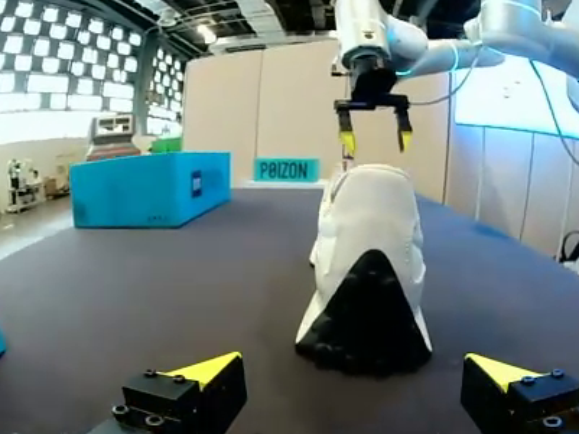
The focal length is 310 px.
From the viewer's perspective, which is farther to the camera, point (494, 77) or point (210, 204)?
point (494, 77)

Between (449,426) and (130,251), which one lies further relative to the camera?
(130,251)

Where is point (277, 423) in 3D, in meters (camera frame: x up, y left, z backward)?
(-0.105, 0.011, -0.132)

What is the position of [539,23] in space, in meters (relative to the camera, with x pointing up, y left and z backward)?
(0.380, -0.420, -0.331)

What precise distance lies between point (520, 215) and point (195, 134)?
303.1 centimetres

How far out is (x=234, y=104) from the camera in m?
2.603

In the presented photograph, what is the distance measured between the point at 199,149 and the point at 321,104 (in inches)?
47.45

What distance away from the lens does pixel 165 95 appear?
6.057 metres

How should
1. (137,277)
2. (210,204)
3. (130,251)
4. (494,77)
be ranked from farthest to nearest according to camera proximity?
(494,77), (210,204), (130,251), (137,277)

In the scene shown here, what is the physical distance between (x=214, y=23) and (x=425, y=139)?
18.638ft

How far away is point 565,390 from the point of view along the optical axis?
0.045 meters

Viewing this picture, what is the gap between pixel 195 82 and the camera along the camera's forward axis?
2679 millimetres

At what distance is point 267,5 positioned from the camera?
14.862 feet

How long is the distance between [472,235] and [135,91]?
22.220 ft

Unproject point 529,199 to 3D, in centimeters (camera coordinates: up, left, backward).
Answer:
(19.4, -198.8, -199.1)

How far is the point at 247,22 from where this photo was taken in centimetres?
541.3

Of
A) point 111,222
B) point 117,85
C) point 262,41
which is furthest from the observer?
point 262,41

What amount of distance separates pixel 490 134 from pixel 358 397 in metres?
2.509

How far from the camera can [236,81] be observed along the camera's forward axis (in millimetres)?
2558

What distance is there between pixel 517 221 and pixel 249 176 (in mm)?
2376

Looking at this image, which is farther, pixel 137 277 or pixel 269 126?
pixel 269 126

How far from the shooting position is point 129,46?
207.05 inches

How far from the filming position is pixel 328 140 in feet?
7.904
